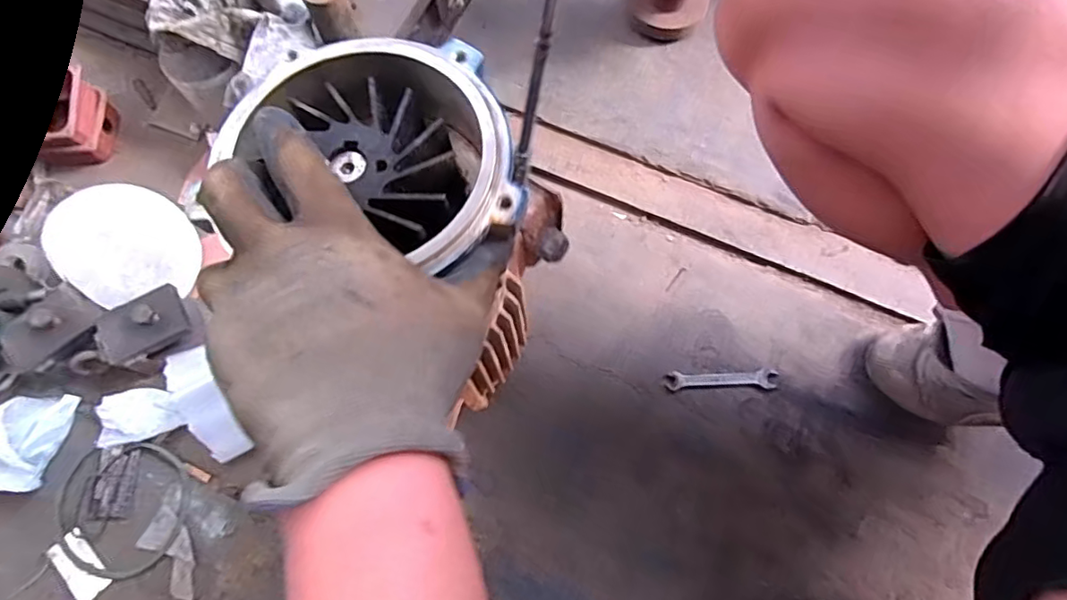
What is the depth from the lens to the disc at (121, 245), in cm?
71.4
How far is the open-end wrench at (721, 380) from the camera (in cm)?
68.9
